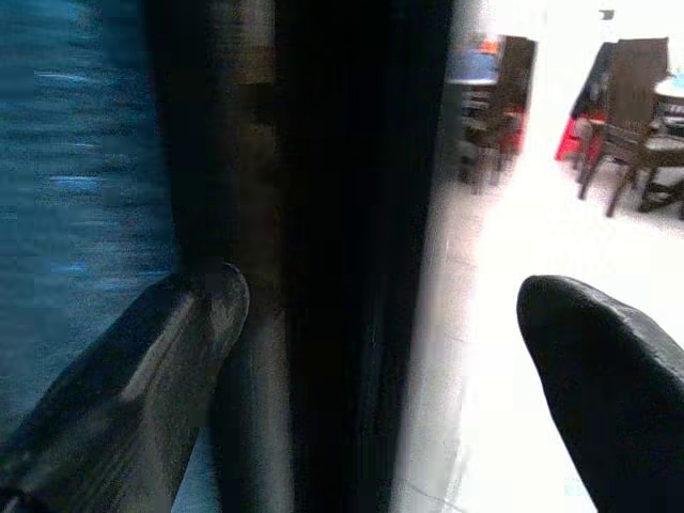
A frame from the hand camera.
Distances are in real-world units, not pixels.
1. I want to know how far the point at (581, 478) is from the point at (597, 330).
~2.6 centimeters
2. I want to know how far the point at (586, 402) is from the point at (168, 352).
~7.2 centimeters
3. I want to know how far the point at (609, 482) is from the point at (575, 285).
~3.5 centimeters
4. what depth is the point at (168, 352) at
The point at (168, 352) sits about 6.4 centimeters away.
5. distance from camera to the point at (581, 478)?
7.6 centimeters from the camera.
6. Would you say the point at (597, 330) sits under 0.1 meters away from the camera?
yes
